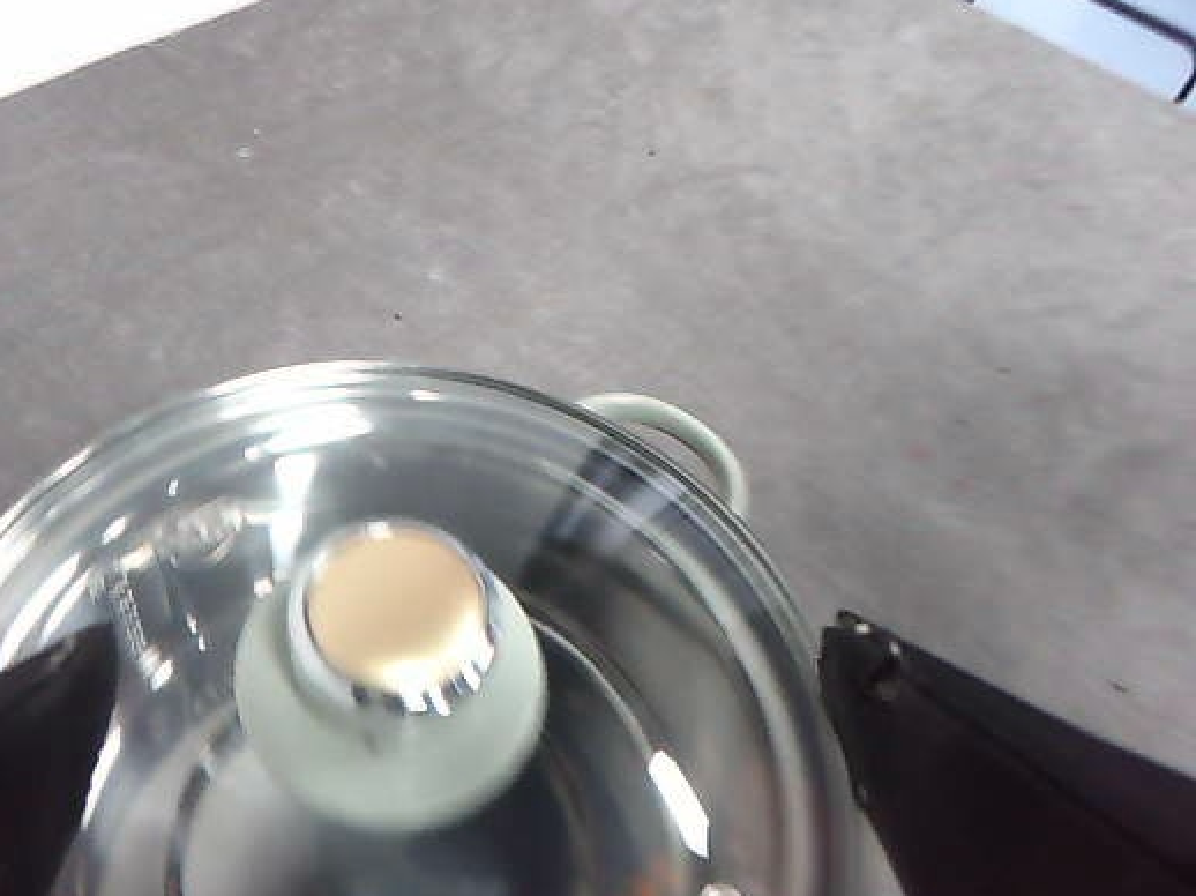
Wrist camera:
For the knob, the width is 6.7 cm.
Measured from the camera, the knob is 22.2 cm away.
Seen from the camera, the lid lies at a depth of 33.6 cm.
